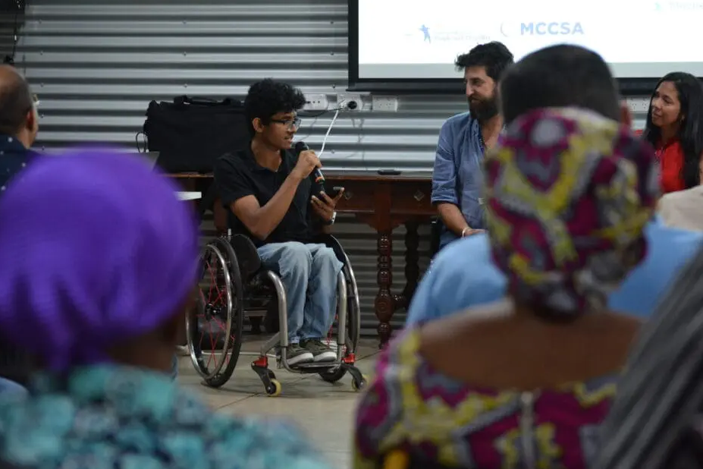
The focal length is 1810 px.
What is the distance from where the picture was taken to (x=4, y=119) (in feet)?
15.7

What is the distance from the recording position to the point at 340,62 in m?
11.3

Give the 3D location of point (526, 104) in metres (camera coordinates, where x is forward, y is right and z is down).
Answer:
(2.78, 0.27, -0.20)

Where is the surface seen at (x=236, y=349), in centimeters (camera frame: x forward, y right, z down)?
(780, -50, 50)

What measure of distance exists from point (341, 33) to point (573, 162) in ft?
31.4

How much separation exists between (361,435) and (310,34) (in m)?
9.47

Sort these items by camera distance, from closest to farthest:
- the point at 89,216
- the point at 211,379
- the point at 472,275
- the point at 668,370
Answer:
the point at 668,370 < the point at 89,216 < the point at 472,275 < the point at 211,379

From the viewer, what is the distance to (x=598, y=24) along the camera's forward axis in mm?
10626

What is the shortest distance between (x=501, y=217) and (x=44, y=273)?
1.67ft

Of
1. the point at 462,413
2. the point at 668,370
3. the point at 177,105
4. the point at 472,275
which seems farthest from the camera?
the point at 177,105

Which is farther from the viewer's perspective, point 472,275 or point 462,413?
point 472,275

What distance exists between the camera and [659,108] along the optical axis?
807 centimetres

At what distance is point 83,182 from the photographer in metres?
1.57

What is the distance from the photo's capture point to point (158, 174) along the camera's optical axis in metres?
1.68

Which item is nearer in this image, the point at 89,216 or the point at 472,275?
the point at 89,216

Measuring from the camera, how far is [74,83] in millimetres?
11954

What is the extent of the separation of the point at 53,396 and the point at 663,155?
668 centimetres

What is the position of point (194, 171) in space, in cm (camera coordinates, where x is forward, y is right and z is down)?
(1070, -93, -37)

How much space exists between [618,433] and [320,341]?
6740 millimetres

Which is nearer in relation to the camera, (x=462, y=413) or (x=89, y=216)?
(x=89, y=216)

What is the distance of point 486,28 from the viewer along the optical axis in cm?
1078

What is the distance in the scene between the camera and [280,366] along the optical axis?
7931 millimetres
